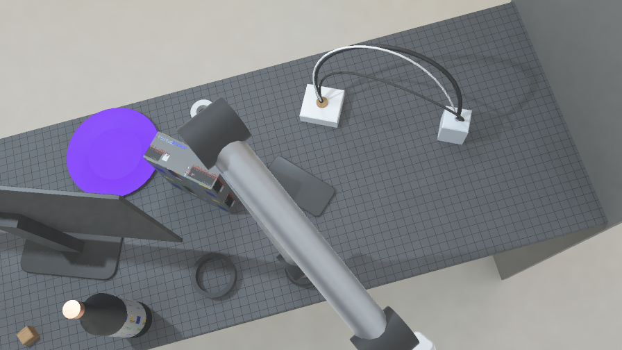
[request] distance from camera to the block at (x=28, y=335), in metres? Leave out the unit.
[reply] 1.24
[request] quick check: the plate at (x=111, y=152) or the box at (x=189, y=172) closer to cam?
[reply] box
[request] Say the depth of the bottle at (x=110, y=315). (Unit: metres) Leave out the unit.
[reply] 1.06
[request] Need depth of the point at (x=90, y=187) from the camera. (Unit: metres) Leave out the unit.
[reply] 1.34
